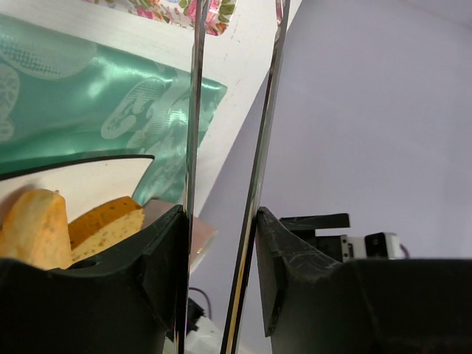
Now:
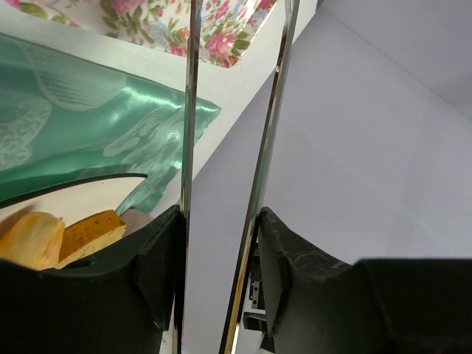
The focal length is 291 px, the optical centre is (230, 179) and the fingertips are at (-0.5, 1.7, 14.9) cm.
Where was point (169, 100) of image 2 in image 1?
[156, 73]
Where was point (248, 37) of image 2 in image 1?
[232, 0]
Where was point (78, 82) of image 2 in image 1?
[37, 46]
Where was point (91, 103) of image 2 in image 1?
[61, 71]
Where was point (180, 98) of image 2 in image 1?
[168, 70]
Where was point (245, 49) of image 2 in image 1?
[231, 14]
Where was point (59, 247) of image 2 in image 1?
[65, 223]
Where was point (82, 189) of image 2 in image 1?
[85, 169]
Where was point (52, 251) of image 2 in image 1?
[57, 225]
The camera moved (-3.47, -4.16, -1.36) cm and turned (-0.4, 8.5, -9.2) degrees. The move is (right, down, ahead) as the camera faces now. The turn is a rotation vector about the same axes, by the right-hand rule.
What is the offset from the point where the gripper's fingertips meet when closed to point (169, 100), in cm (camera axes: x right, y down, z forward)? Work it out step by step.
Match in image 1: (156, 73)
Lens distortion: small
Corrected for the turn = (156, 73) rotated by (0.4, -8.5, 9.2) degrees = (127, 51)
Disparity in y = 51 − 100 = -49 px
Pixels from centre = 51 − 179 = -128 px
Depth = (focal length × move down − pixels from centre × move ahead) / disparity = (291 × (-4.16) − (-128) × (-1.36)) / (-49) = (-1210.56 − 174.08) / (-49) = -1384.64 / (-49) = 28.3 cm
Right of the camera = (x − centre x) × depth / focal length = (169 − 230) × 28.3 / 291 = -5.9 cm
Down from the camera = (y − centre y) × depth / focal length = (100 − 179) × 28.3 / 291 = -7.7 cm
From the fingertips = (right, down, depth) − fingertips = (-5.9, -7.7, 28.3) − (-0.5, 1.7, 14.9) = (-5.4, -9.4, 13.4) cm
Between the fingers? no
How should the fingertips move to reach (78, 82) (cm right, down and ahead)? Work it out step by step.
Match in image 1: (37, 46)
Lens distortion: small
Corrected for the turn = (37, 46) rotated by (0.4, -8.5, 9.2) degrees = (-5, -8)
Disparity in y = -8 − 82 = -90 px
Pixels from centre = -8 − 179 = -187 px
Depth = (focal length × move down − pixels from centre × move ahead) / disparity = (291 × (-4.16) − (-187) × (-1.36)) / (-90) = (-1210.56 − 254.32) / (-90) = -1464.88 / (-90) = 16.3 cm
Right of the camera ≈ -8.7 cm
Down from the camera ≈ -5.5 cm
From the fingertips = (right, down, depth) − fingertips = (-8.7, -5.5, 16.3) − (-0.5, 1.7, 14.9) = (-8.2, -7.2, 1.4) cm
Between the fingers? no
